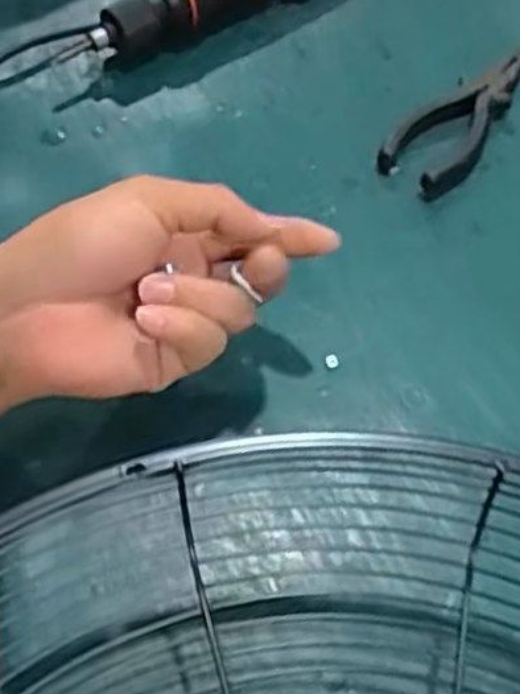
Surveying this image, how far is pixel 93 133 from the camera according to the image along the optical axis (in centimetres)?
50.7

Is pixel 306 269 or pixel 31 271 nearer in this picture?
pixel 31 271

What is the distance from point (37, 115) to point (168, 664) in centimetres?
32.7

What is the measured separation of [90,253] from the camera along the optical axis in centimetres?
33.7

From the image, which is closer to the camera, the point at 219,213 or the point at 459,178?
the point at 219,213

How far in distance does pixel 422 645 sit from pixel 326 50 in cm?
37.1

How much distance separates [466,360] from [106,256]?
0.696ft

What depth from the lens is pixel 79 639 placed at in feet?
1.16

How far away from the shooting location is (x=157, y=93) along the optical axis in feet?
1.70

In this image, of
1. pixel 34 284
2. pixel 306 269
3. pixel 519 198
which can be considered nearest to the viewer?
pixel 34 284

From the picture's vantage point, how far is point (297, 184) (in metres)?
0.49

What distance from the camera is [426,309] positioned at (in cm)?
46.6

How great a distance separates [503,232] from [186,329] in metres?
0.22

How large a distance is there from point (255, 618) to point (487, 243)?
9.48 inches

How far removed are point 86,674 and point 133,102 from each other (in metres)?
0.33

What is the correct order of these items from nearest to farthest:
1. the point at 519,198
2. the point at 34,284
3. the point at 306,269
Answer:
1. the point at 34,284
2. the point at 306,269
3. the point at 519,198

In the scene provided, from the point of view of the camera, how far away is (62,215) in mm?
337

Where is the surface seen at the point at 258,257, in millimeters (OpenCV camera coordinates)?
(-1, -37, 353)

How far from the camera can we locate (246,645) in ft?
1.18

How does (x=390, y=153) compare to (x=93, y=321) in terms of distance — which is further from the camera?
(x=390, y=153)

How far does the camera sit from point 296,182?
49.1cm

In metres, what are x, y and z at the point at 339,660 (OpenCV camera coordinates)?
(0.032, 0.127, 0.362)

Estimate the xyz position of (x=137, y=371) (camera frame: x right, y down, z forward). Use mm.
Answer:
(-51, 10, 358)
